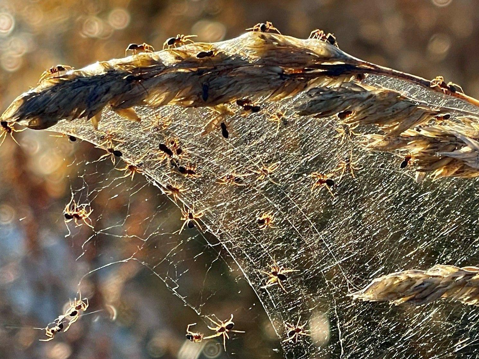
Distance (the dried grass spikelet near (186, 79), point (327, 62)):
1.9 centimeters
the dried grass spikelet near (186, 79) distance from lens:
10.9 centimeters
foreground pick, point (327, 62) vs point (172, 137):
Point (327, 62)
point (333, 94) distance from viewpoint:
11.1 centimeters
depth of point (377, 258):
15.0 centimeters
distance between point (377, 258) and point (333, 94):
4.7 centimeters
